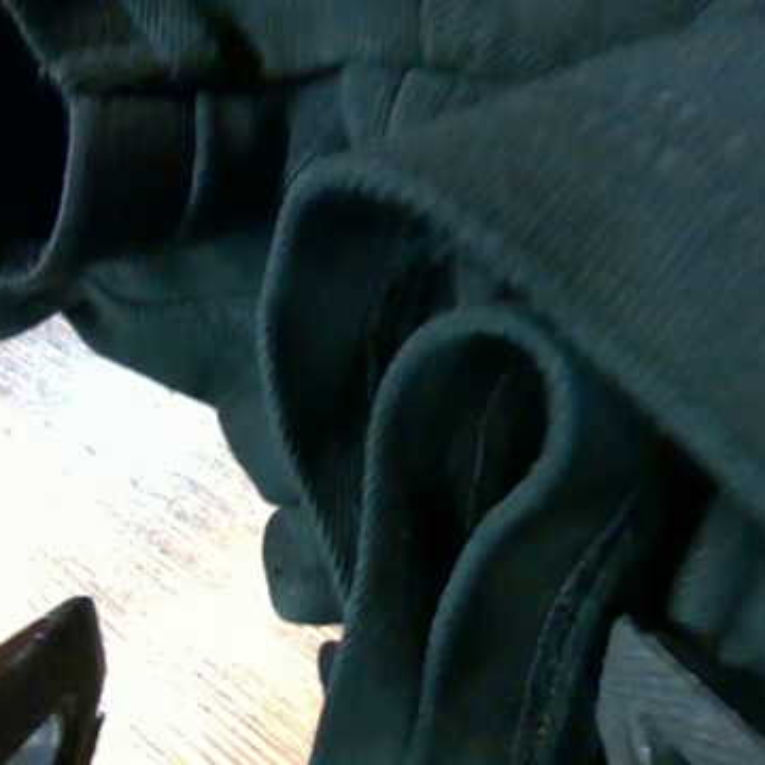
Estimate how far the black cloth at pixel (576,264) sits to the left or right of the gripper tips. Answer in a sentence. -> Measured left/right from the fingertips, the black cloth at pixel (576,264) sits 16 millimeters to the right.
